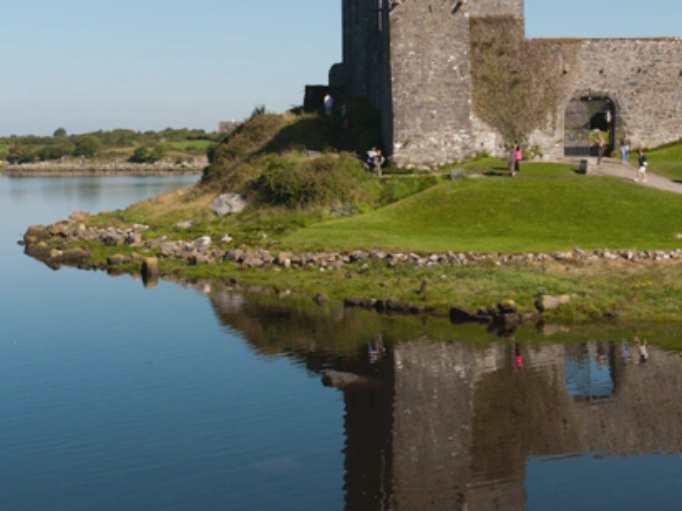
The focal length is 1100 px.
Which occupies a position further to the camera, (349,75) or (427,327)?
(349,75)

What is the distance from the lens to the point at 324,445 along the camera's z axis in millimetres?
17428

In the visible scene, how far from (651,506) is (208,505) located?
5740 mm

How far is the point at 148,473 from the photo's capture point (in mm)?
16100

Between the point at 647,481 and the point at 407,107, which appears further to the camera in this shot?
the point at 407,107

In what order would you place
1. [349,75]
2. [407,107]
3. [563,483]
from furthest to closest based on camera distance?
[349,75] > [407,107] > [563,483]

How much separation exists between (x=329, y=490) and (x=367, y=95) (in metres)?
35.4

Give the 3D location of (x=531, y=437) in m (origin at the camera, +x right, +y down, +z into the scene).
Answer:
(2.95, 2.81, 17.72)

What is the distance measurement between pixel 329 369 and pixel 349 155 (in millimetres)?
21048

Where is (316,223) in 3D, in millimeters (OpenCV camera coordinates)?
(-898, -1164, 39083)

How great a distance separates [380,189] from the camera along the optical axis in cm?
4060

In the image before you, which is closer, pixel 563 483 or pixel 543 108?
pixel 563 483

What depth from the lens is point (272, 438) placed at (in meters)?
17.8

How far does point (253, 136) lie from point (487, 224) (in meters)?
18.0

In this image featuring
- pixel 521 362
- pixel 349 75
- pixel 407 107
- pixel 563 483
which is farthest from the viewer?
pixel 349 75

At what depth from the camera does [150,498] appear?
49.4ft

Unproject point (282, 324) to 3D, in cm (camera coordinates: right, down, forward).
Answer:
(-146, 169, 2751)

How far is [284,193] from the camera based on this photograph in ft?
134

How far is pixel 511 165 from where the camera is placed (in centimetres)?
4218

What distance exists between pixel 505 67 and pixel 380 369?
25.5 meters

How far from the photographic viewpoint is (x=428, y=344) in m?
24.5

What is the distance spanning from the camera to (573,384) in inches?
823

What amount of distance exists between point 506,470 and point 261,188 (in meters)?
27.6
